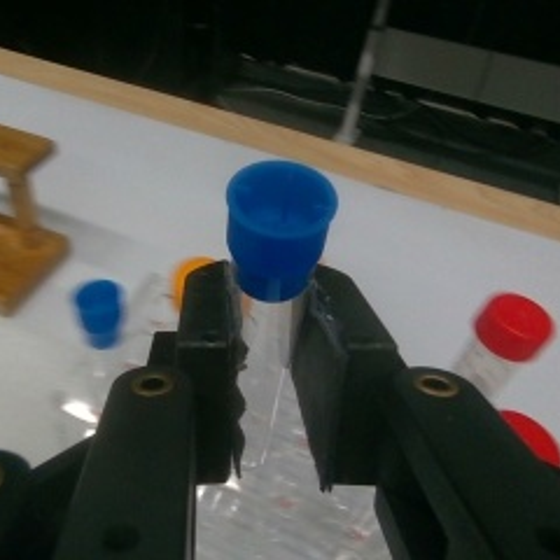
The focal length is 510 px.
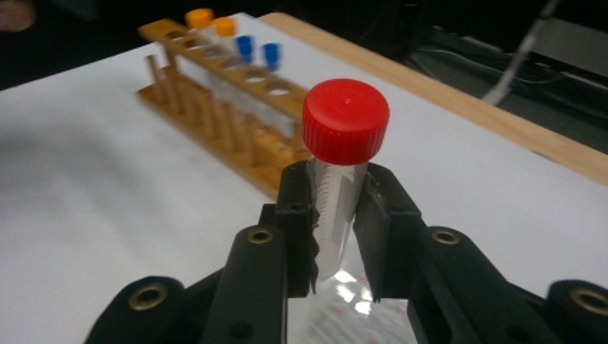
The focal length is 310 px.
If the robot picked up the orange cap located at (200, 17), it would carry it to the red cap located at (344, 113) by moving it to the right in the frame.
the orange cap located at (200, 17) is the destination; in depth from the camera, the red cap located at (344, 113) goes farther
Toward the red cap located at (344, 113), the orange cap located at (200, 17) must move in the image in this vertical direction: down.
